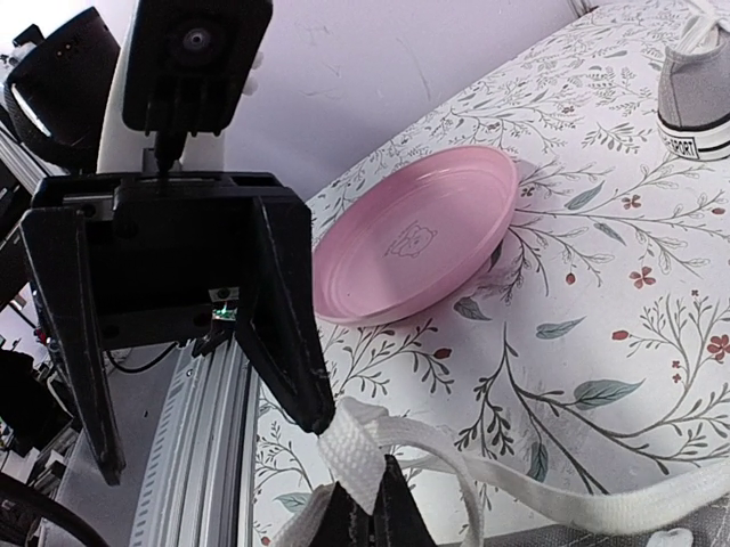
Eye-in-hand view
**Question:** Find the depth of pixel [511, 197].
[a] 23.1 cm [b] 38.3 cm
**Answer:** a

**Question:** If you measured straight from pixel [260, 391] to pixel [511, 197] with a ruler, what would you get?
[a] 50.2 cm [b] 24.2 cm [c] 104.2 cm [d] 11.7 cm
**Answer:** b

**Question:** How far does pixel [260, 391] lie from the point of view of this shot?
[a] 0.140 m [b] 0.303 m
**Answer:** b

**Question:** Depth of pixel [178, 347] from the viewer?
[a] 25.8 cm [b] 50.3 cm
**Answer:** b

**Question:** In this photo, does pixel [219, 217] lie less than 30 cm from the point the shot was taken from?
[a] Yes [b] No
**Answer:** a

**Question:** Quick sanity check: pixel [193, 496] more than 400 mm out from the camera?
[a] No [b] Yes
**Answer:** a

